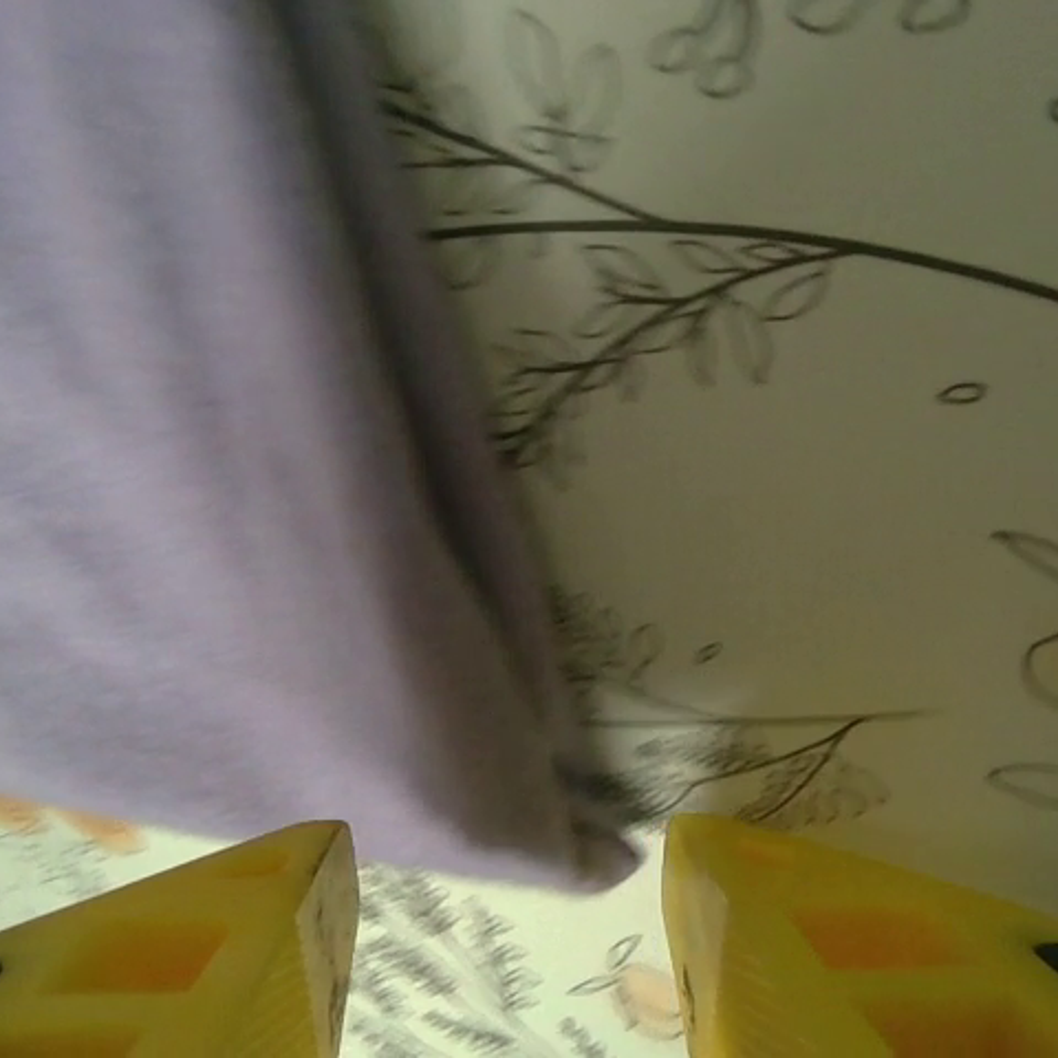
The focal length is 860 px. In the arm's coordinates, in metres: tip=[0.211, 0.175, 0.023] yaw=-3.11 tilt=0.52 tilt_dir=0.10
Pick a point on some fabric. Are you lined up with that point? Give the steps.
Fabric: at (137, 556)
Going straight down, the gripper lands at: (558, 787)
Gap right in the picture ≈ -0.065 m
Gap up in the picture ≈ 0.016 m
Picture right, in the arm's axes = (cos(yaw), sin(yaw)) = (cos(-3.11), sin(-3.11)) = (-1.000, -0.032)
Picture up, in the arm's axes = (-sin(yaw), cos(yaw)) = (0.032, -1.000)
Move = gap right × picture right + gap up × picture up = -0.065 × (-1.000, -0.032) + 0.016 × (0.032, -1.000) = (0.066, -0.014) m
New position = tip + move = (0.211, 0.175) + (0.066, -0.014) = (0.277, 0.161) m
Length of the move = √(0.066² + (-0.014)²) = 0.067 m
Lined up (within 0.02 m)? 0.067 ≥ 0.02, so no
